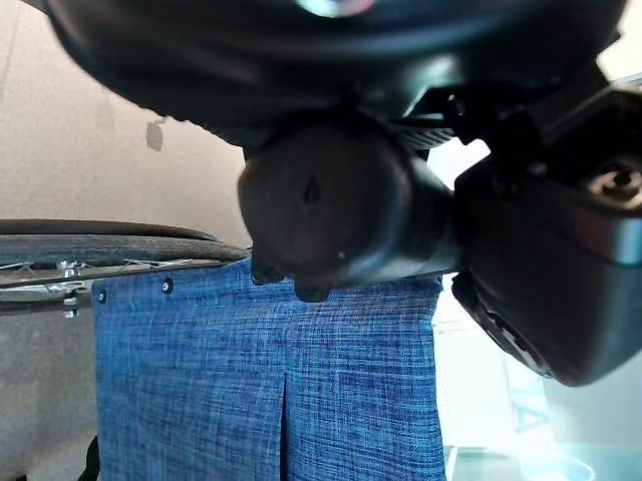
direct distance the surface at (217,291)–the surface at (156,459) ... 0.144 meters
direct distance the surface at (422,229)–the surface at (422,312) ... 0.109 meters
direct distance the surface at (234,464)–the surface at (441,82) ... 0.242 meters
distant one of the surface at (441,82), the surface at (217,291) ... The surface at (217,291)
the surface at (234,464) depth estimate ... 0.201 meters
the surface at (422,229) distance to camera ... 0.064 meters
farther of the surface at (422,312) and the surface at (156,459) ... The surface at (156,459)
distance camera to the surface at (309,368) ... 0.187 meters
